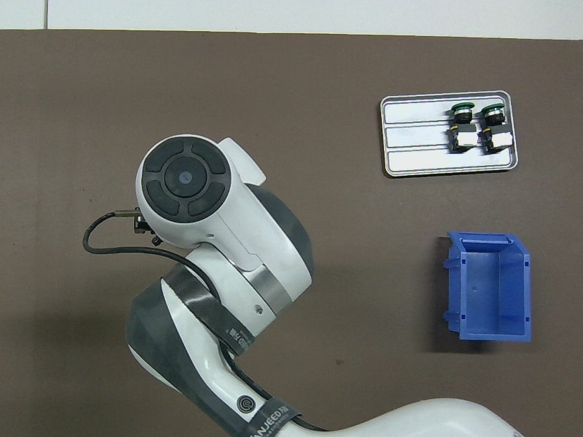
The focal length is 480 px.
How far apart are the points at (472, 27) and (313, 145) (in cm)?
36.9
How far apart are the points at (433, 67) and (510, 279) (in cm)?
40.4
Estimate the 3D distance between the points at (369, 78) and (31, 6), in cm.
63.4
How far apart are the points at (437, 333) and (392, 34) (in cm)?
54.7
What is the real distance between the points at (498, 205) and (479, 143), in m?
0.12
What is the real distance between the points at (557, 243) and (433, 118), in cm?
30.9
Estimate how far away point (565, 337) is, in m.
0.84
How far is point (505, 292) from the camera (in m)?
0.83
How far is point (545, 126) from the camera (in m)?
0.88
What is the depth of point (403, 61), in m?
0.88
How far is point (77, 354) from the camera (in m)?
0.84
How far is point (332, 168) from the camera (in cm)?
86.9
